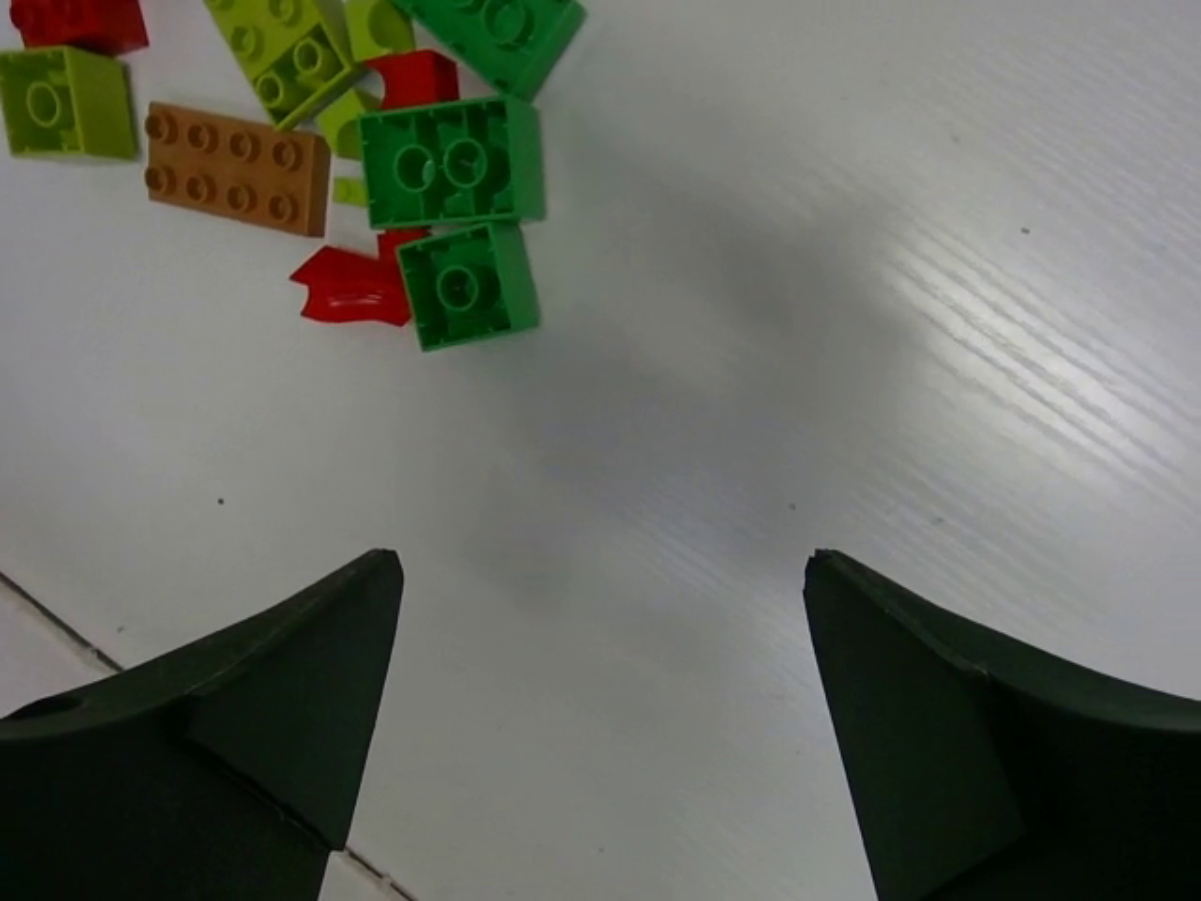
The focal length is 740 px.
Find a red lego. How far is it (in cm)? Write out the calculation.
Location: (419, 76)
Opposite edges: (385, 83), (457, 71)
Size in the image = sqrt((457 - 385)^2 + (83 - 71)^2) = 73 px
Real size ≈ 2.1 cm
Depth = focal length * real size / size in the image = 740 * 2.1 / 73 = 21.3 cm
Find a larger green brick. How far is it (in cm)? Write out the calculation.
Location: (460, 160)
Opposite edges: (365, 172), (541, 155)
Size in the image = sqrt((541 - 365)^2 + (172 - 155)^2) = 177 px
Real size ≈ 5.1 cm
Depth = focal length * real size / size in the image = 740 * 5.1 / 177 = 21.3 cm
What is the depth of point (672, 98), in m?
0.204
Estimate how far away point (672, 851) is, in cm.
26.7
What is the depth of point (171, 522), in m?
0.293
